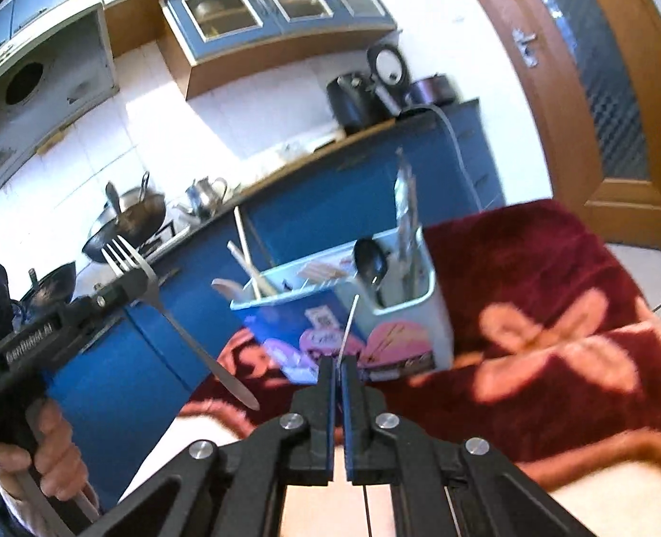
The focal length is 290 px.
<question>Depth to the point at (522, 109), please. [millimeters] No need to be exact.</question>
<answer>990 mm</answer>
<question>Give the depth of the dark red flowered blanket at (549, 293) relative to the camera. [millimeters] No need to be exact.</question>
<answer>235 mm</answer>
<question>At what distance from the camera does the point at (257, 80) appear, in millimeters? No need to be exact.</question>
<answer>1142 mm</answer>
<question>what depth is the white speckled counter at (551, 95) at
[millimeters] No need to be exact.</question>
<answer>Not found</answer>
